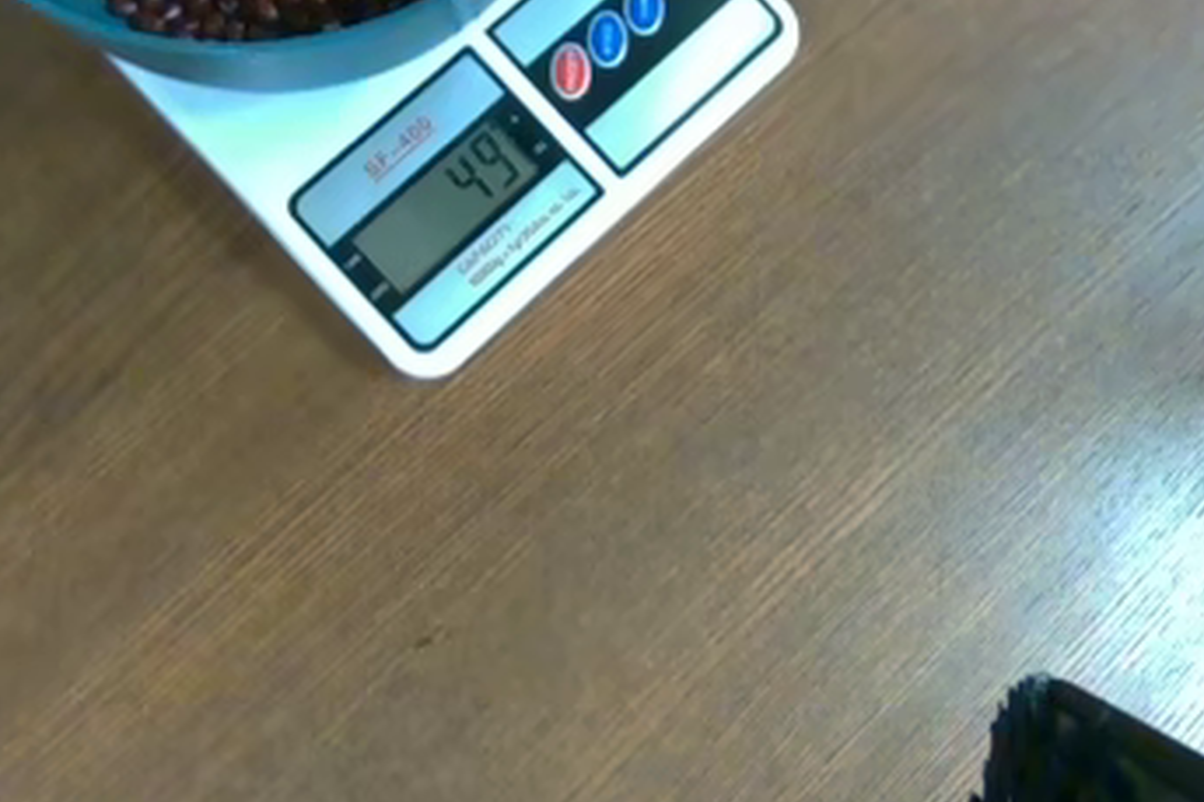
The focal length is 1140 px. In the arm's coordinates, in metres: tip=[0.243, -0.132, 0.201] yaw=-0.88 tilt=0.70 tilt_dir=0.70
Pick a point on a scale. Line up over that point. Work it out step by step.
Scale: pixel (708, 47)
Where the gripper would land: (482, 648)
Offset right in the picture ≈ 0.062 m
Offset up in the picture ≈ 0.165 m
Picture right, in the arm's axes = (cos(yaw), sin(yaw)) = (cos(-0.88), sin(-0.88)) = (0.637, -0.771)
Picture up, in the arm's axes = (-sin(yaw), cos(yaw)) = (0.771, 0.637)
Move = offset right × picture right + offset up × picture up = 0.062 × (0.637, -0.771) + 0.165 × (0.771, 0.637) = (0.167, 0.057) m
Target = tip + move = (0.243, -0.132) + (0.167, 0.057) = (0.410, -0.075) m
Length of the move = √(0.167² + 0.057²) = 0.176 m
Lined up before the move (within 0.02 m)? 0.176 ≥ 0.02, so no
